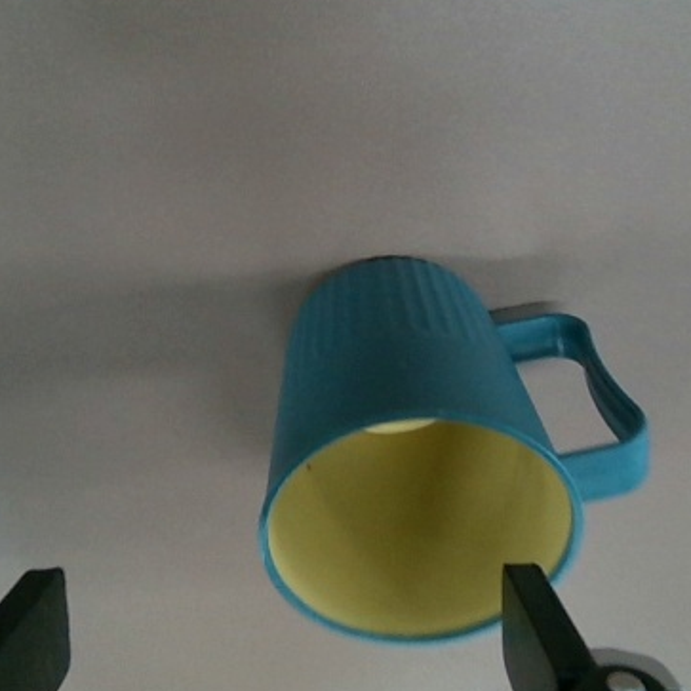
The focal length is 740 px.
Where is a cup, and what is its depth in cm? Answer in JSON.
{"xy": [381, 421], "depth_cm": 17.2}
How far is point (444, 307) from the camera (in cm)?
22.1
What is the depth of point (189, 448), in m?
0.288
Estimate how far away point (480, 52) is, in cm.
22.0
